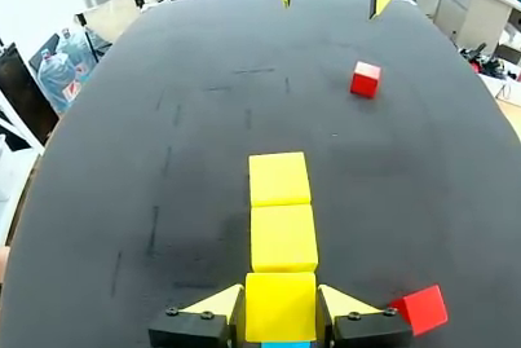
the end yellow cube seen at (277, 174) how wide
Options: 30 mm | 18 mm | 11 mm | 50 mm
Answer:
30 mm
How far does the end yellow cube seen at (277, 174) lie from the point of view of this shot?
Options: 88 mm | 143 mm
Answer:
143 mm
